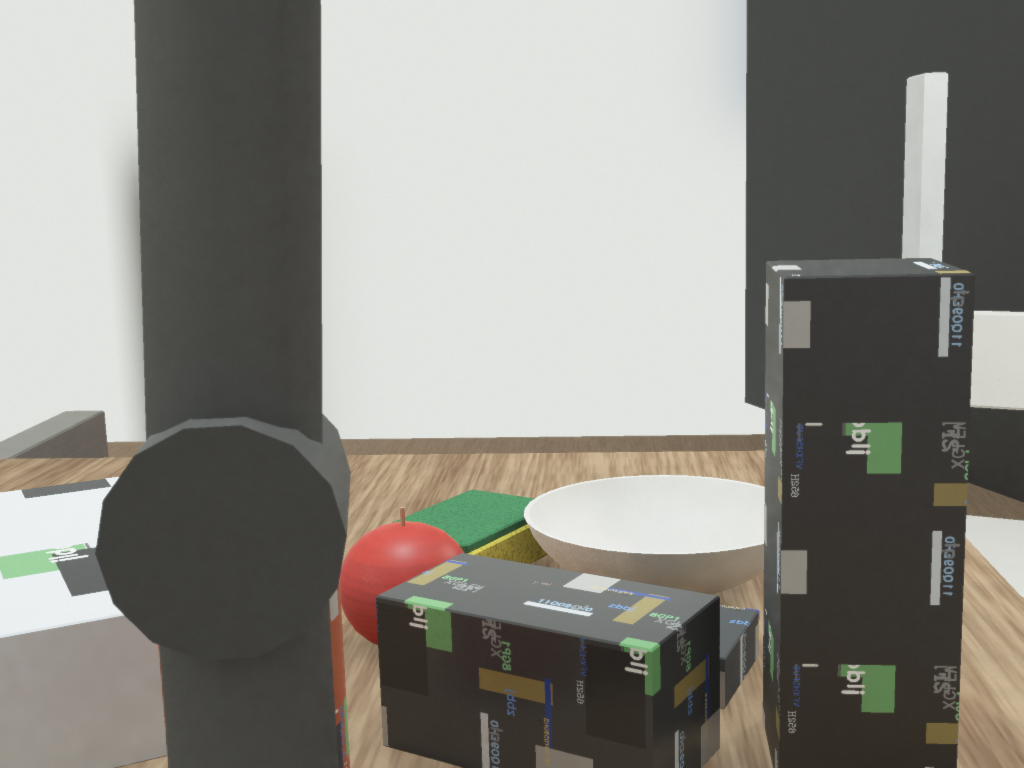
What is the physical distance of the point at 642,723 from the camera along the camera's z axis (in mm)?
481

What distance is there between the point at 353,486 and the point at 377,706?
41.9 cm

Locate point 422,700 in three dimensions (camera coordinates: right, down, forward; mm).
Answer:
(-39, 137, 538)

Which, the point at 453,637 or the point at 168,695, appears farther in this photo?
the point at 453,637

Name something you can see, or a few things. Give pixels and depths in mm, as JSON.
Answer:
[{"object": "bowl", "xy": [655, 528], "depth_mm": 821}]

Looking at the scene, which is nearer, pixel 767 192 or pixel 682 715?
pixel 682 715

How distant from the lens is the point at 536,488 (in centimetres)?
98.1

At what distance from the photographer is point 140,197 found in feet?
1.06

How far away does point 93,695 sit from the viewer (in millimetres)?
532

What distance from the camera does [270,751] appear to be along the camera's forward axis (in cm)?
33.8

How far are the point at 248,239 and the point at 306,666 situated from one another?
118 mm

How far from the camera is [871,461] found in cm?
47.2

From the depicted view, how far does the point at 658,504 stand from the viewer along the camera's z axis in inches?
32.74

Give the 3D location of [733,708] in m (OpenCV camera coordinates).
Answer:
(0.104, 0.152, 0.582)

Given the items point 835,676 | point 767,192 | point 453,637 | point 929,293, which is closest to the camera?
point 929,293

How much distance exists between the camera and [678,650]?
0.49 m

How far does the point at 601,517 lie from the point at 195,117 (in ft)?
1.81

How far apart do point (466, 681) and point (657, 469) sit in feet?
1.73
